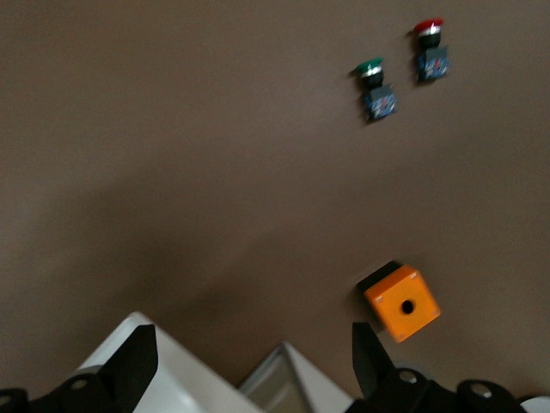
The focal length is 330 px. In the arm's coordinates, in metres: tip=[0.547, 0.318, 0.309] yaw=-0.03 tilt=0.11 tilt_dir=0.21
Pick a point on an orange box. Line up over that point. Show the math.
Orange box: at (401, 304)
Where the gripper would land: (243, 230)
Gap right in the image ≈ 0.217 m
Gap up in the image ≈ -0.102 m
Image right, in the arm's axes = (cos(yaw), sin(yaw)) = (cos(-0.03), sin(-0.03)) = (1.000, -0.030)
Image up, in the arm's axes = (-sin(yaw), cos(yaw)) = (0.030, 1.000)
Move = gap right × image right + gap up × image up = 0.217 × (1.000, -0.030) + (-0.102) × (0.030, 1.000) = (0.214, -0.109) m
New position = tip + move = (0.547, 0.318) + (0.214, -0.109) = (0.761, 0.209) m
Distance to move = √(0.214² + (-0.109)²) = 0.240 m
Lined up before the move (within 0.02 m)? 0.240 ≥ 0.02, so no
